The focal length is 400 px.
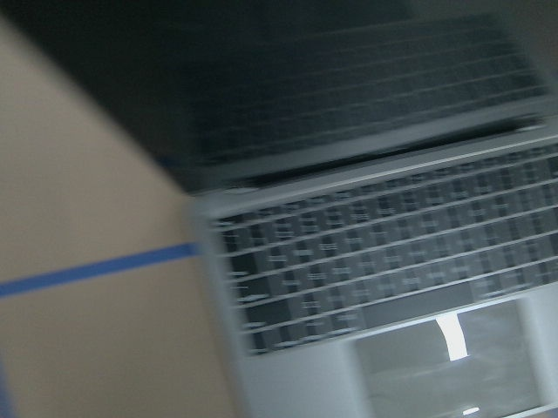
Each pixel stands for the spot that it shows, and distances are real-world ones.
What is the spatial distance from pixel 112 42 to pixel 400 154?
9.14 inches

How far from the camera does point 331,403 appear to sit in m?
0.295

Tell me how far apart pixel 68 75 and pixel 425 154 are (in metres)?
0.248

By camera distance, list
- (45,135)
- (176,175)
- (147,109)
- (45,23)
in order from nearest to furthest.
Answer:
1. (45,23)
2. (147,109)
3. (176,175)
4. (45,135)

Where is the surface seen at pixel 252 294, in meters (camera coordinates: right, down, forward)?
(-0.019, 0.060, 0.290)

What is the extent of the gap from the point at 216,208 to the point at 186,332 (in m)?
0.093

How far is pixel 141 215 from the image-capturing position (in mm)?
291

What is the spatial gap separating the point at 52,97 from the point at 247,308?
20.4 centimetres

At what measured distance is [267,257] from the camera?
0.290 m

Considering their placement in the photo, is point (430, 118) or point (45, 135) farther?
point (45, 135)

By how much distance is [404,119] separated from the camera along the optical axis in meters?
0.216

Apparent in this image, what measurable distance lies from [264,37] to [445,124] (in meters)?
0.160

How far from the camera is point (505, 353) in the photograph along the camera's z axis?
300 millimetres

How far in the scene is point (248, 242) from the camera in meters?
0.289

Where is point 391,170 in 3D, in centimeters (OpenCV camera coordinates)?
(8.2, -2.9, 29.4)

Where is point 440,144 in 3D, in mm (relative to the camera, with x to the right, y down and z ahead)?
(116, -47, 291)

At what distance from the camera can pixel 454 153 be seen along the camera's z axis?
296mm

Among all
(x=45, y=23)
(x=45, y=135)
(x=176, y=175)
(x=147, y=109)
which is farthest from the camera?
(x=45, y=135)

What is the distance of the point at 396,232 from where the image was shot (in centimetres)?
29.4

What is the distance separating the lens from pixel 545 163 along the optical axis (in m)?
0.299

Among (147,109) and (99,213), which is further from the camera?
(99,213)

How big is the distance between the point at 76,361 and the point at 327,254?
19.7 centimetres
